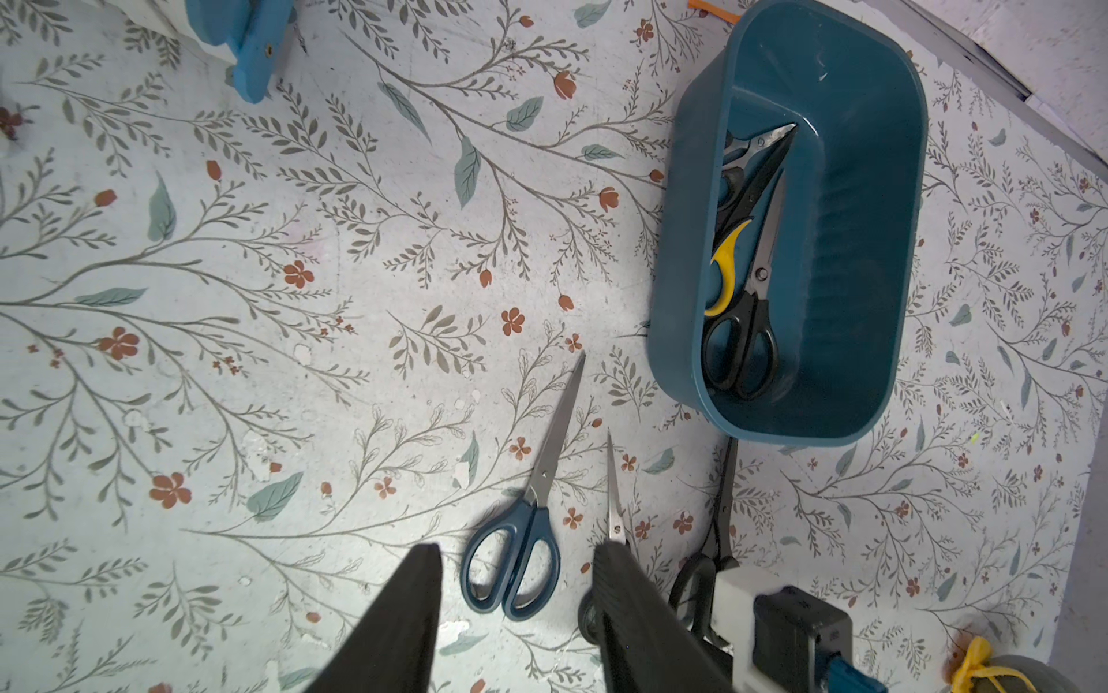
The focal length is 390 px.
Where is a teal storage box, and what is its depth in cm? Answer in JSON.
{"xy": [864, 240], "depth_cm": 27.9}
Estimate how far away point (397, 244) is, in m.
0.222
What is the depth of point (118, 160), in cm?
18.7
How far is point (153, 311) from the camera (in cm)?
19.4
